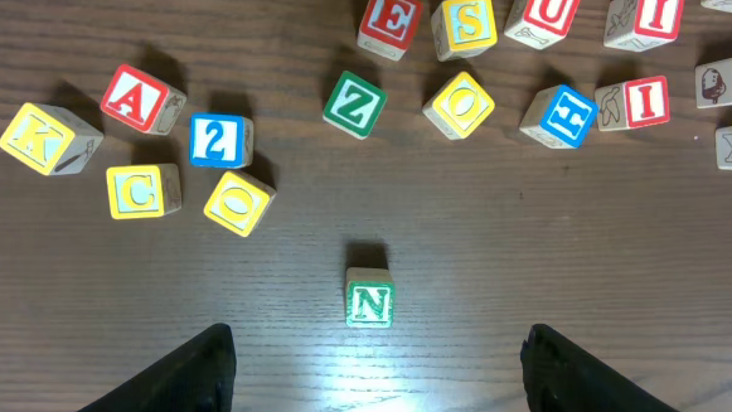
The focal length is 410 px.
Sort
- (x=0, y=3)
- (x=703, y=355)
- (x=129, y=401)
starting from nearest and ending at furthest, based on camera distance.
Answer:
1. (x=129, y=401)
2. (x=0, y=3)
3. (x=703, y=355)

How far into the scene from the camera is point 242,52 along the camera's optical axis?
260 mm

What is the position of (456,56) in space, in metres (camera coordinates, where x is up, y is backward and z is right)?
(0.097, -0.261, 0.059)

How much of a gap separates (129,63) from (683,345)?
448mm

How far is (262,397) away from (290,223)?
12.7 centimetres

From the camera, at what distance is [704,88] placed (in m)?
0.279

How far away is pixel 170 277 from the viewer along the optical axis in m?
0.275

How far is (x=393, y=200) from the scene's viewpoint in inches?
11.03

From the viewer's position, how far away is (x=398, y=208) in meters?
0.281

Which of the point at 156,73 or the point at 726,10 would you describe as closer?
the point at 156,73

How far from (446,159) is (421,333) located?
0.411 feet

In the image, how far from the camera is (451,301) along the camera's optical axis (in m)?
0.293

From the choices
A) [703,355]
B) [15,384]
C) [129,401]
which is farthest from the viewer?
[703,355]

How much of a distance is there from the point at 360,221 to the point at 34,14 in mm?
235

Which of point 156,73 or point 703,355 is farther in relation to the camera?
point 703,355

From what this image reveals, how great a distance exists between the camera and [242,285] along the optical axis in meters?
0.279

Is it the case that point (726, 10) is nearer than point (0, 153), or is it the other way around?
point (0, 153)

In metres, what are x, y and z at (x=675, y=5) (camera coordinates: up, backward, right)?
(0.126, -0.248, 0.194)

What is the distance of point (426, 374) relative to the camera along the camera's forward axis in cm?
29.9

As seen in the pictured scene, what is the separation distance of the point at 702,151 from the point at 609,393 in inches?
12.63

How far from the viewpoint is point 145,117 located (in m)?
0.232

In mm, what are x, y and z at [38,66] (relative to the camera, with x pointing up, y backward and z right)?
(86, -252, -200)

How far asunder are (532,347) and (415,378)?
228mm
